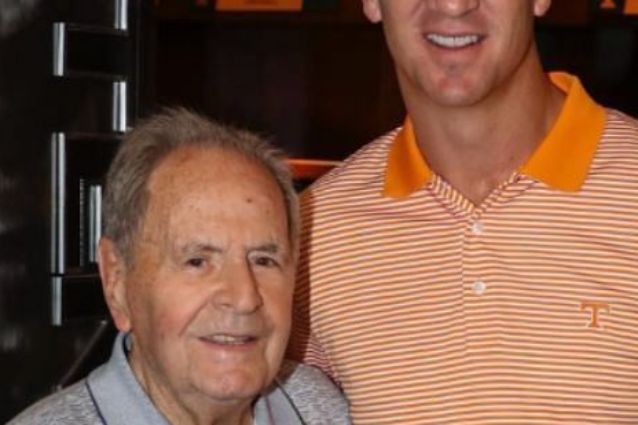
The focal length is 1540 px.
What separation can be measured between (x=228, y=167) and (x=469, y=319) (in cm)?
30

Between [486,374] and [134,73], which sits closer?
[486,374]

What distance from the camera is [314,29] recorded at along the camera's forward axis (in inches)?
172

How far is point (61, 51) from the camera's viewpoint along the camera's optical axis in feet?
6.43

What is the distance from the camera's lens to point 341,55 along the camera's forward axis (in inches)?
172

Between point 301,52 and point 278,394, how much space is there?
285 cm

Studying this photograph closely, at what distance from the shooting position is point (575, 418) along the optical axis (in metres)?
1.57

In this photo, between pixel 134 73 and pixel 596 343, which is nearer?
pixel 596 343

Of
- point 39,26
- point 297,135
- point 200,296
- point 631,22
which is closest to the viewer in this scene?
point 200,296

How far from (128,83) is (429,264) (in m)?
0.64

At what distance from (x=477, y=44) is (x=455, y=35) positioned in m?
0.02

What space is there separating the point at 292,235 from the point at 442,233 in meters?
0.18

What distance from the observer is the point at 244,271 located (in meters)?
1.50

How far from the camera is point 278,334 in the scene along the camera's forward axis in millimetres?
1518

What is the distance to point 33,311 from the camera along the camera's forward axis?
1.96 metres

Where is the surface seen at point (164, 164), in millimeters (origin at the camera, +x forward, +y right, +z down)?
(1514, -153, -48)

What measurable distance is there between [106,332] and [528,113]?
2.36 feet

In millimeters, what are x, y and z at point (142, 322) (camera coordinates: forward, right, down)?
(1521, -175, 109)

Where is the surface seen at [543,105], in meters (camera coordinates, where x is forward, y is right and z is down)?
(1.68, 0.24, -0.12)

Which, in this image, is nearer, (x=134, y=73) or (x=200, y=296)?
(x=200, y=296)

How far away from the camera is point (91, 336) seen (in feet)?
6.74

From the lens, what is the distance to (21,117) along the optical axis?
1909 mm

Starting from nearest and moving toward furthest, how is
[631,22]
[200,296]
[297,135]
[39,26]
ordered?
[200,296]
[39,26]
[631,22]
[297,135]
